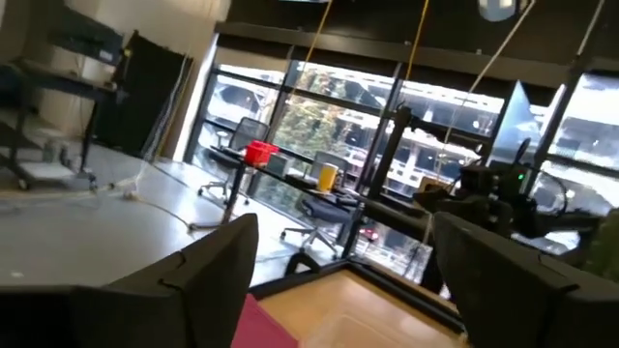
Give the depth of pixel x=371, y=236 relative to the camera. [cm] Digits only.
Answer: 340.3
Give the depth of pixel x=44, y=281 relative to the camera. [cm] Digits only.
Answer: 170.2
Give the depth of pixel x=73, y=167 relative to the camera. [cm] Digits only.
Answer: 320.3
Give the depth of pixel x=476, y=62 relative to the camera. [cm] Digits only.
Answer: 307.0
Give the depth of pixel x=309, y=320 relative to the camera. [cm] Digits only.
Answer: 54.1
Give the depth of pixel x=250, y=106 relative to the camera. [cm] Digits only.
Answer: 478.1
